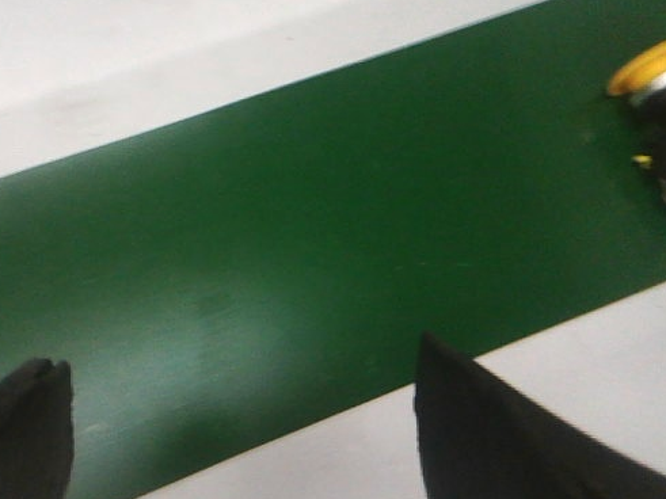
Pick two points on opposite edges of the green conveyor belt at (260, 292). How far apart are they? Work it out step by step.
Actual span: about 14.3 cm
Edges: (203, 115), (303, 425)
Span in pixels = sqrt((303 - 203)^2 + (425 - 115)^2) = 326 px
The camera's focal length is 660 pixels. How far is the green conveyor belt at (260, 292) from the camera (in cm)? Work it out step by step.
Depth = focal length * actual span / span in pixels = 660 * 14.3 / 326 = 29.0 cm
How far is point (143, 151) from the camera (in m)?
0.299
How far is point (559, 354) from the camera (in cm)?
28.7
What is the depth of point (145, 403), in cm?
27.2
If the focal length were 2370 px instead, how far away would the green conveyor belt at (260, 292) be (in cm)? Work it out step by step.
Depth = focal length * actual span / span in pixels = 2370 * 14.3 / 326 = 104.0 cm
